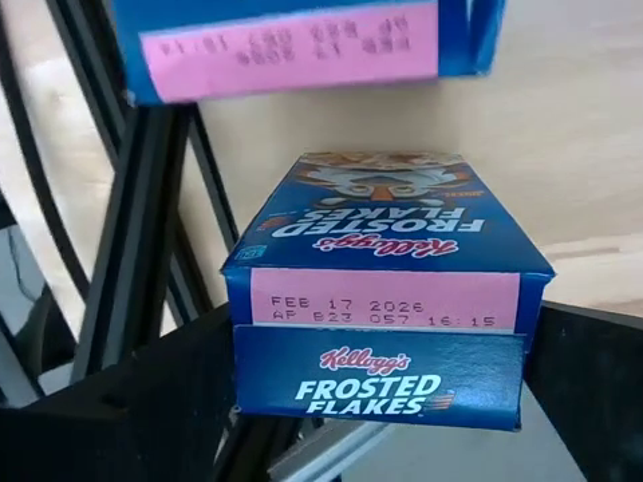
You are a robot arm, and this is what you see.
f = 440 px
1. Say whether the spot at pixel (608, 316) is located less than 0.13 m from the camera that shot this. Return a boolean.
True
2. How far away from the viewer does the spot at pixel (204, 374) sit? Answer in meters. Use a full sentence.
Looking through the camera, the spot at pixel (204, 374) is about 0.081 m away.
3. Need depth of the spot at pixel (77, 58) from the camera. Answer in meters. Use a full sentence.
From where the picture was taken, the spot at pixel (77, 58) is about 0.229 m away.
4. Find how much deeper the spot at pixel (523, 91) is than the spot at pixel (414, 406) in this image. Answer in meters. Use a full sentence.
With the spot at pixel (414, 406) set to zero depth, the spot at pixel (523, 91) sits at 0.125 m.
5. Estimate how far the spot at pixel (402, 145) lies from the spot at pixel (204, 374) in the physical scene. Answer in meters. Use a full sentence.
As the crow flies, the spot at pixel (204, 374) to the spot at pixel (402, 145) is 0.194 m.
